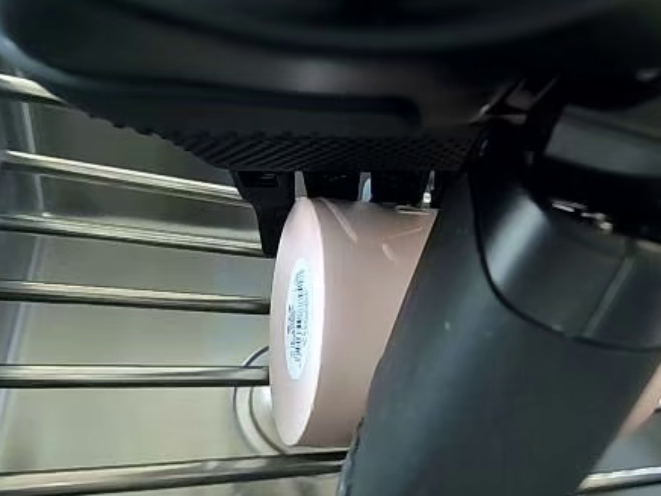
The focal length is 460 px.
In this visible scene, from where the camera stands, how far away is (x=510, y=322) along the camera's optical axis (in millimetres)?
63

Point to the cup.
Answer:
[324,328]

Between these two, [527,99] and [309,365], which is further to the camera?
[309,365]

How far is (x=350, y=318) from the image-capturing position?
9.9 centimetres

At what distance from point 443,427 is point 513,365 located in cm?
1.7

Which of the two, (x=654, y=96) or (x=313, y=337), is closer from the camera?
(x=654, y=96)

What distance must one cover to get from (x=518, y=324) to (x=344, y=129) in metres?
0.039

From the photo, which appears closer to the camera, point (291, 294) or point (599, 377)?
point (599, 377)

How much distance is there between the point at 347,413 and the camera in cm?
10.7

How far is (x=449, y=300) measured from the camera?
0.228 ft

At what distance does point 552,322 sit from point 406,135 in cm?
3.5

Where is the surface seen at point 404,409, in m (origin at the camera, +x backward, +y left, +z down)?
(-0.080, -0.013, 0.029)

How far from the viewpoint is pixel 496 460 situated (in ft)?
0.240

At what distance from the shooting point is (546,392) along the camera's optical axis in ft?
0.215

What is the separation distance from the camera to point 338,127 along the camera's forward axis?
7.0 centimetres

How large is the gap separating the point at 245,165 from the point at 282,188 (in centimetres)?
2.5

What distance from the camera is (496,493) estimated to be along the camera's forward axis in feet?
0.248

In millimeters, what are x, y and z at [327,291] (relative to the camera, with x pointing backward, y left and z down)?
(-100, 0, 9)
